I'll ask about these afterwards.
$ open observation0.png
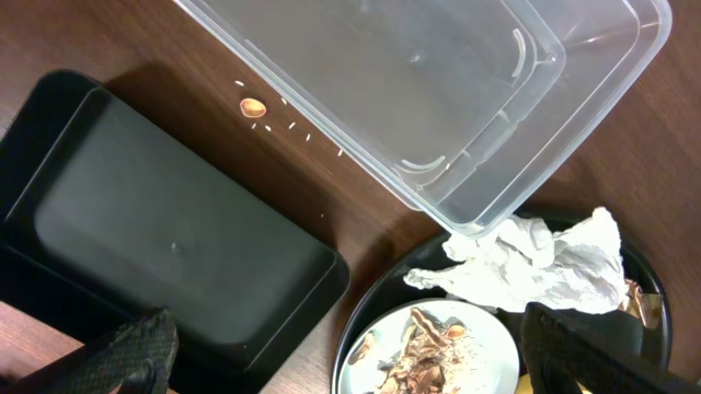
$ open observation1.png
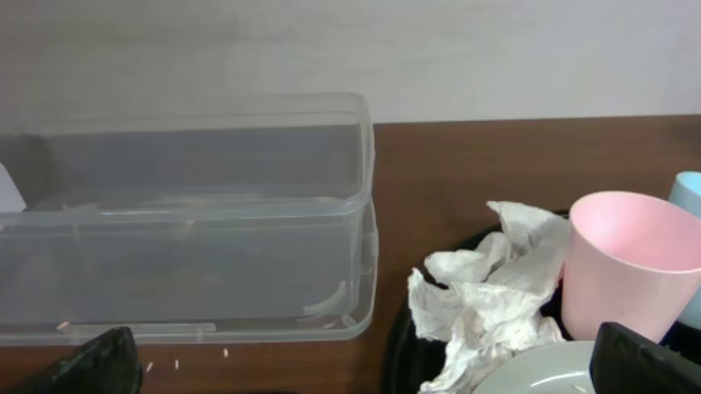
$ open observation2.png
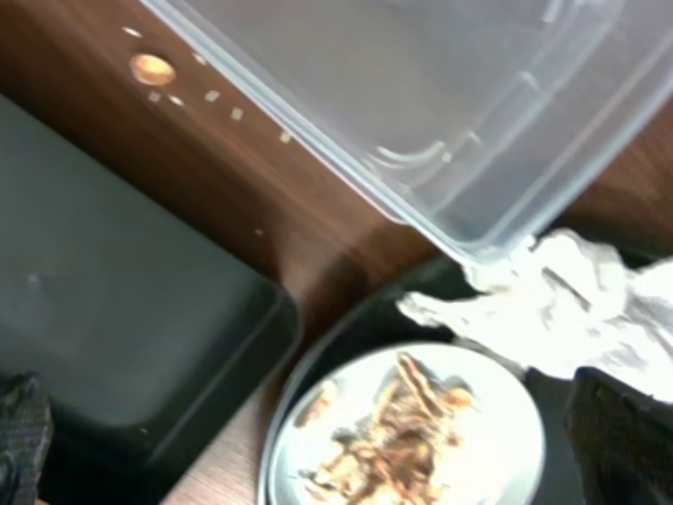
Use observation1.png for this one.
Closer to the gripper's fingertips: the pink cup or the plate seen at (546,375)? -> the plate
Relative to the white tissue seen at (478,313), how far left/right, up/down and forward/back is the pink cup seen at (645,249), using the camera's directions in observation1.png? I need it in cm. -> 11.1 cm to the right / 3.7 cm up / 1.3 cm forward
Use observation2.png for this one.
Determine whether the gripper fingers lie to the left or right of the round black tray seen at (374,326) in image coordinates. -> left
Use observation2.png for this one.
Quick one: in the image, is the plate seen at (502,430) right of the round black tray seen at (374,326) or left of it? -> right
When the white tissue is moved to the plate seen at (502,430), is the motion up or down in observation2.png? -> down
